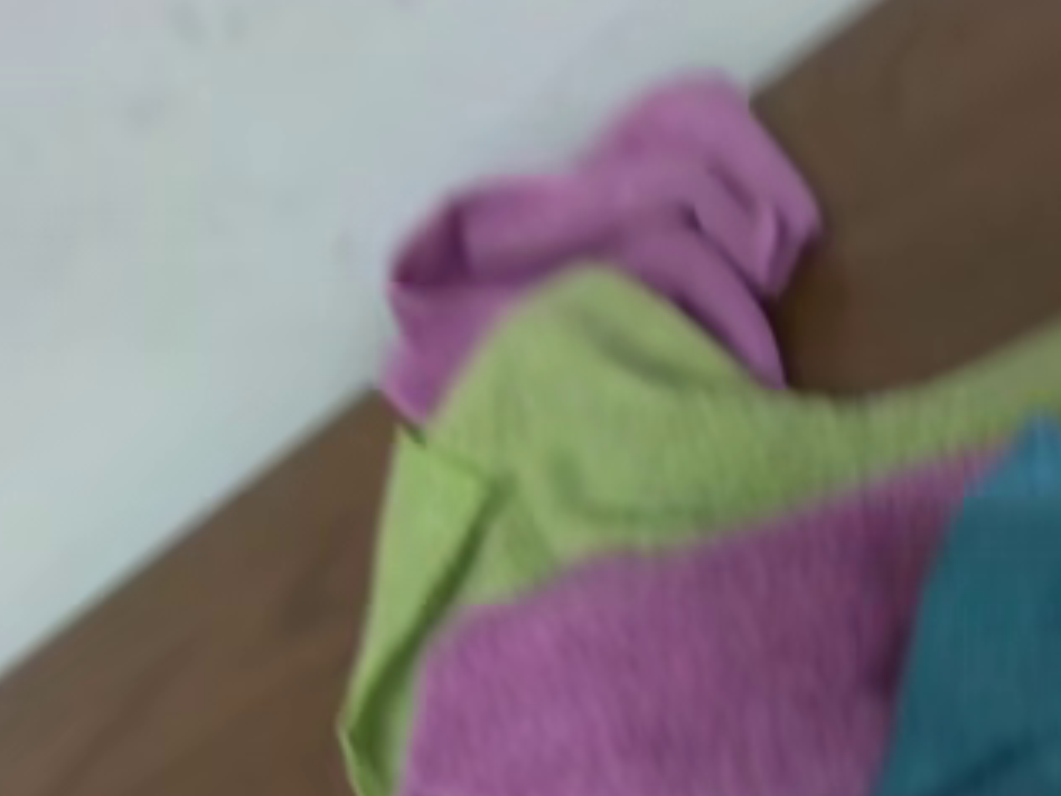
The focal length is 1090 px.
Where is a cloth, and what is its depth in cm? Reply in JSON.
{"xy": [683, 206], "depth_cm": 36.4}
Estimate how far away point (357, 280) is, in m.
0.436
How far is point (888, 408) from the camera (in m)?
0.293
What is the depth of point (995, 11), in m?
0.381
